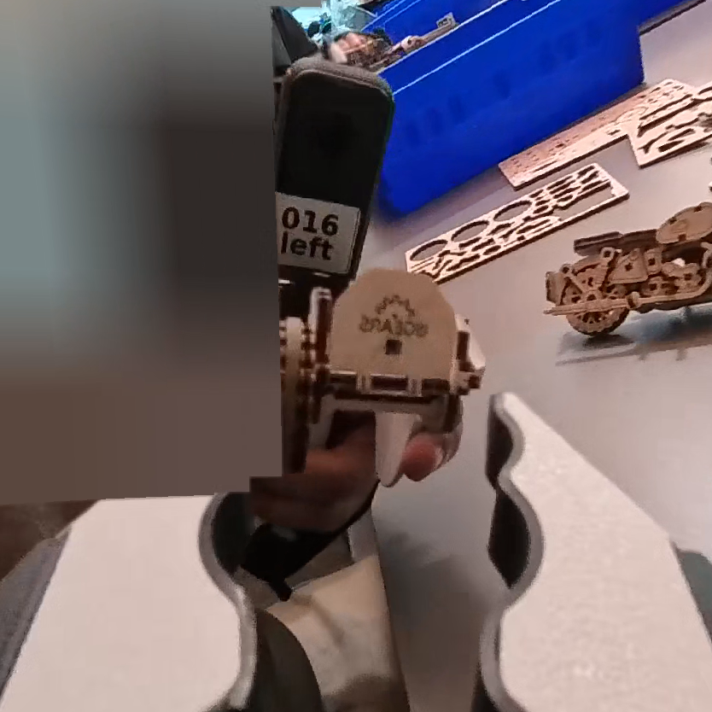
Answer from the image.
1. Is it the spot at 371,139 or the spot at 630,104 that's farther from the camera?
the spot at 630,104
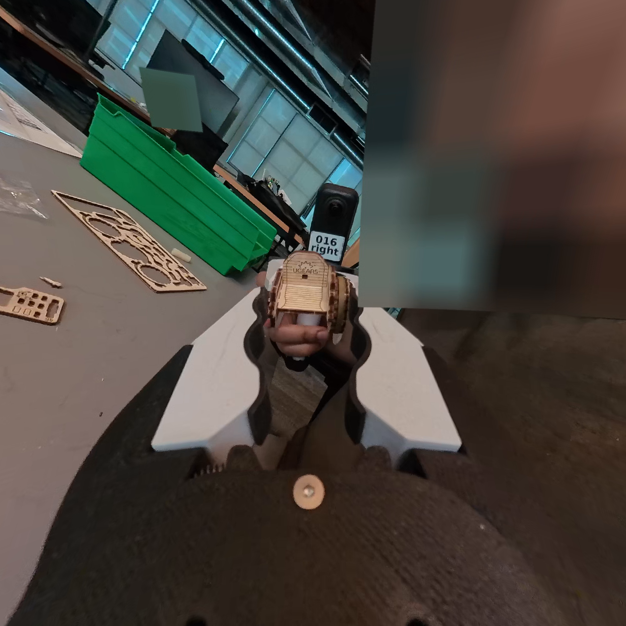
2. Is it the spot at 287,406 or the spot at 59,571 that's farther from the camera?
the spot at 287,406
